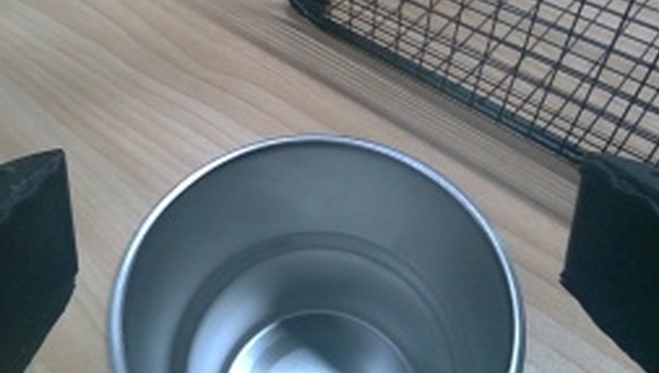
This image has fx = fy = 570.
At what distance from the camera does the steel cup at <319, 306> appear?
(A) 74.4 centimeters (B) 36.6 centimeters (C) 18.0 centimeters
C
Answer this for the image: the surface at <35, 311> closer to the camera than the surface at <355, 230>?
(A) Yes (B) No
A
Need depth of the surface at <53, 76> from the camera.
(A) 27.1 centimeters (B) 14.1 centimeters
A
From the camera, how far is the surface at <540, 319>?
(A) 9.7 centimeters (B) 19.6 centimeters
B
